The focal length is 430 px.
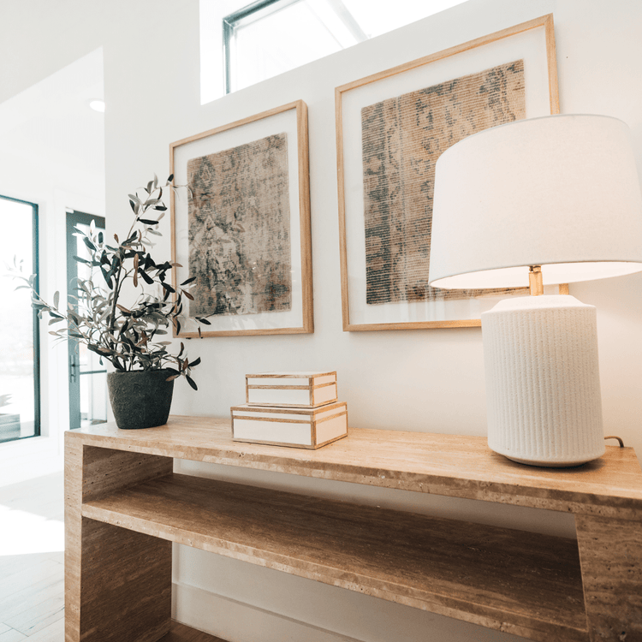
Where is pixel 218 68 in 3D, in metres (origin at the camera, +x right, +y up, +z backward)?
(-0.40, 0.98, -1.69)

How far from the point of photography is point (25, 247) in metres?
3.48

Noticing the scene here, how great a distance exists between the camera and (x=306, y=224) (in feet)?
4.48

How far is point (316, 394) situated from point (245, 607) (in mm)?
878

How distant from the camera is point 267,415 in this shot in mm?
1072

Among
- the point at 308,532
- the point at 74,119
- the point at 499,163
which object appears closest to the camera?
the point at 499,163

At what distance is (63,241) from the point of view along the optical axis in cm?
362

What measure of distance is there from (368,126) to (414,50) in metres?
0.24

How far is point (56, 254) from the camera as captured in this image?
3568mm

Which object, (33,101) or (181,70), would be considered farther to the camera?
(33,101)

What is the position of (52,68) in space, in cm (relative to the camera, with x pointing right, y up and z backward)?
(-129, 121, -209)

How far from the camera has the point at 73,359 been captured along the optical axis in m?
3.68

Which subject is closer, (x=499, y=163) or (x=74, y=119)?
(x=499, y=163)

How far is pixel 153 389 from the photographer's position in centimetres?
136

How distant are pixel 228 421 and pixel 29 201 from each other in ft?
10.3

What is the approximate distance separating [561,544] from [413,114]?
3.72 ft

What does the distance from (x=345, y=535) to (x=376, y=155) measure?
1.02 meters

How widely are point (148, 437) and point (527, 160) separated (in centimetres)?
111

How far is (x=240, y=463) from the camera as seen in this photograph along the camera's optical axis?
3.32 feet

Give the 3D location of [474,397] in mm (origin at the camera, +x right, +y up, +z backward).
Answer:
(403, -201, -1139)

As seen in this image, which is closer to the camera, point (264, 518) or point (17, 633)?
point (264, 518)

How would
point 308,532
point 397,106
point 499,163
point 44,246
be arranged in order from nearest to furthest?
point 499,163, point 308,532, point 397,106, point 44,246

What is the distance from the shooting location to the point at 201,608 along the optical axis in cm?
151
